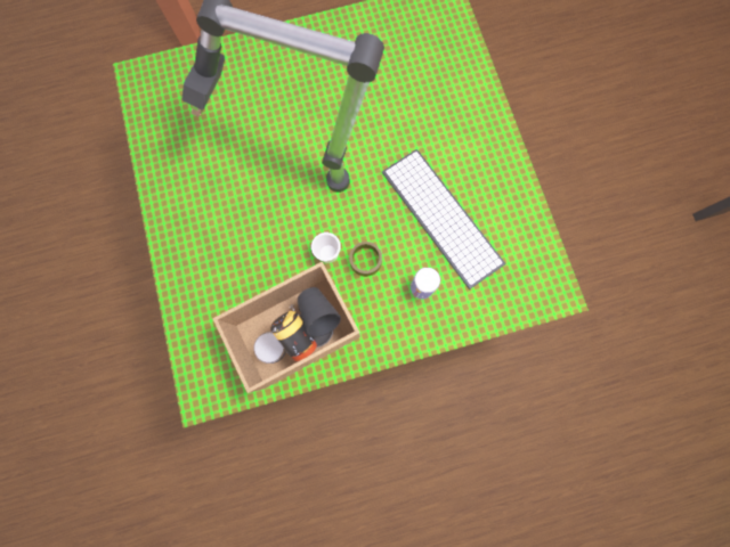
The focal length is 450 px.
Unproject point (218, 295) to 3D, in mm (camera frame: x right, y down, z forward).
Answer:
(-417, 63, 1289)

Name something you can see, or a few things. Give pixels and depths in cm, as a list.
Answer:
- jar [293,335]: 108.6 cm
- keyboard [443,219]: 131.3 cm
- cup [316,309]: 109.4 cm

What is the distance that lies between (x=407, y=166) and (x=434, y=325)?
474 millimetres

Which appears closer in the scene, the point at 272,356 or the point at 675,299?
the point at 272,356

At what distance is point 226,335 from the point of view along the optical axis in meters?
1.114

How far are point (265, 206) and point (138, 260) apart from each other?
4.070ft

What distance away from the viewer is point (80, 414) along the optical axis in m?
2.106

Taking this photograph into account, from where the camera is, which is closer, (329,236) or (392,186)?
(329,236)

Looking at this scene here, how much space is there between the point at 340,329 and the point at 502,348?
3.819 ft

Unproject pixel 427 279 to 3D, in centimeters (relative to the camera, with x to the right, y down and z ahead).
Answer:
(16.1, 1.6, 117.0)

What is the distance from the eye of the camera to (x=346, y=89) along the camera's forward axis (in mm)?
864

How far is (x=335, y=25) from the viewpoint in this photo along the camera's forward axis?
1.466 metres

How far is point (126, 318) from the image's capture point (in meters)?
2.195

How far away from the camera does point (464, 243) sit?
1298 millimetres

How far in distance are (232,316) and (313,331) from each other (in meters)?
0.209

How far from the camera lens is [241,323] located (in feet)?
4.152

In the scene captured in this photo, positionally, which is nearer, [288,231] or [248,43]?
[288,231]

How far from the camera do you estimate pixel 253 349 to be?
49.40 inches
